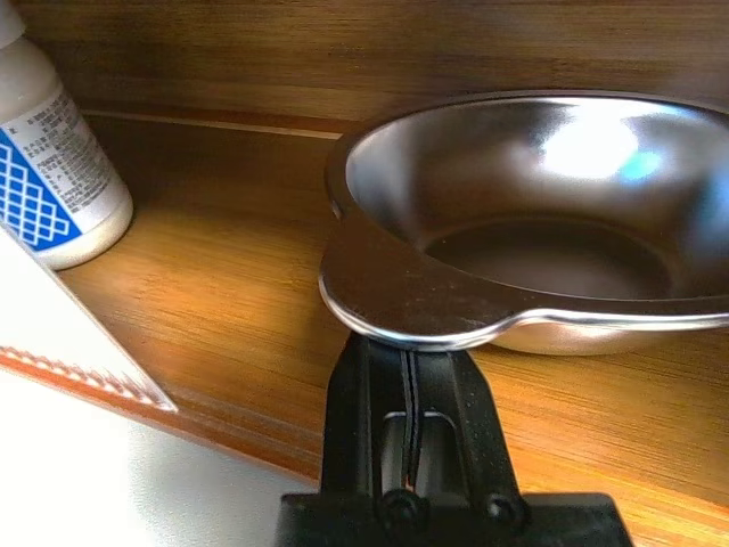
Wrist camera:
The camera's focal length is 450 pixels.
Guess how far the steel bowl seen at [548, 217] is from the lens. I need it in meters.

approx. 0.197 m

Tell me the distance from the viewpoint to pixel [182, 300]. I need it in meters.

approx. 0.201 m

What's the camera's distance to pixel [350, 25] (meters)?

approx. 0.250 m

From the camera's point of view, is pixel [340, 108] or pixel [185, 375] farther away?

pixel [340, 108]

